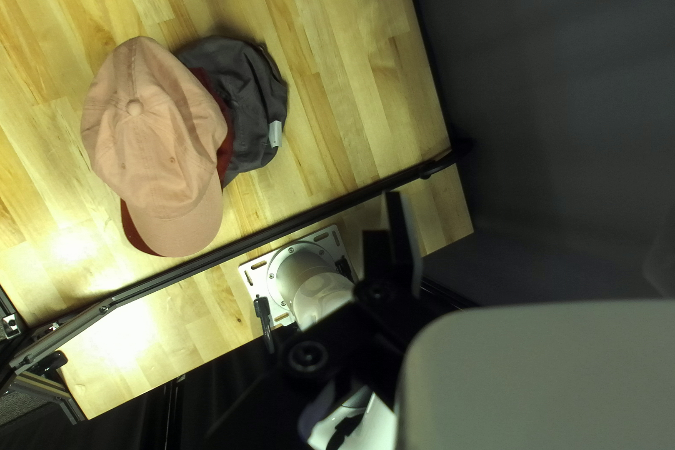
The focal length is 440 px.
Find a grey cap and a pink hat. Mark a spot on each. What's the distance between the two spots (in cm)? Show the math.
Grey cap: at (236, 61), depth ≈ 61.3 cm
Pink hat: at (152, 118), depth ≈ 52.2 cm
Gap across the image ≈ 12.8 cm
Depth gap = 61.3 - 52.2 = 9.1 cm
Distance = √(gap across the image² + depth gap²) = √(12.8² + 9.1²) = 15.7 cm
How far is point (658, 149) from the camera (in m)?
0.48
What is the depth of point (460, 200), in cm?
83.4
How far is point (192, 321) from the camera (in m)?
0.72
